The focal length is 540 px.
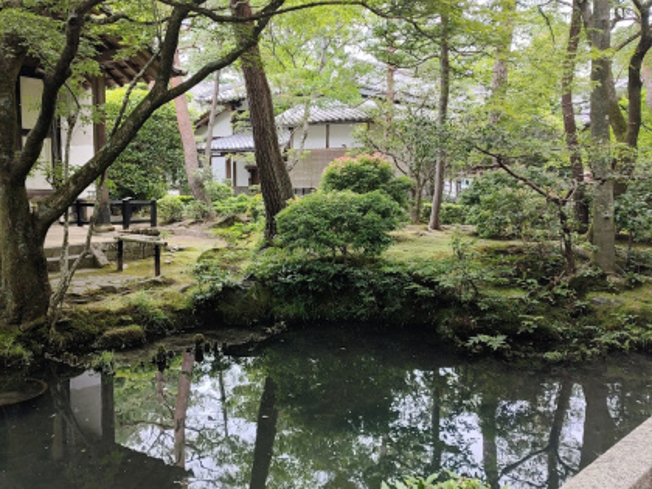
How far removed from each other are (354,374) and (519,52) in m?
5.81

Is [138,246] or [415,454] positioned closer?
[415,454]

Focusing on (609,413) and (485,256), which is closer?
(609,413)

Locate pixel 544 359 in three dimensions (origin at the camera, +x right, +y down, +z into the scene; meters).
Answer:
(2.82, 1.49, 7.11)

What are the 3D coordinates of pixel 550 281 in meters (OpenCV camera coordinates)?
(3.39, 0.56, 8.29)

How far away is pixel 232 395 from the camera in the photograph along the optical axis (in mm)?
6127

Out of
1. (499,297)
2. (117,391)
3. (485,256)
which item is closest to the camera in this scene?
(117,391)

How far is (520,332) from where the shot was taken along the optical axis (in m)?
7.44

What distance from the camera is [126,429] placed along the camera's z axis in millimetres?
5151

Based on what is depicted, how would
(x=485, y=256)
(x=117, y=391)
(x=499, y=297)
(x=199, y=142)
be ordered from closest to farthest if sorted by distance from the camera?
(x=117, y=391) < (x=499, y=297) < (x=485, y=256) < (x=199, y=142)

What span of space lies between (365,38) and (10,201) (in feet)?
28.4

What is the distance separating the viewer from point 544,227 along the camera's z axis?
8808mm

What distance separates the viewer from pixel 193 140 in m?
16.1

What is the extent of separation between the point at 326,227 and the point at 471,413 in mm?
3681

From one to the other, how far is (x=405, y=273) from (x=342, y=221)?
1281 millimetres

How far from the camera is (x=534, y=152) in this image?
7.62 meters

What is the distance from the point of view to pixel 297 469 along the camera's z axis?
181 inches

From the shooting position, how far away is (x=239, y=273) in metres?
8.64

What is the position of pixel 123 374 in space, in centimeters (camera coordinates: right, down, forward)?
(-239, 153, 627)

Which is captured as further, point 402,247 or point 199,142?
point 199,142

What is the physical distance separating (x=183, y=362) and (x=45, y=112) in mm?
3404

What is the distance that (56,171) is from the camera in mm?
7395

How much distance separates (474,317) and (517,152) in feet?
7.81
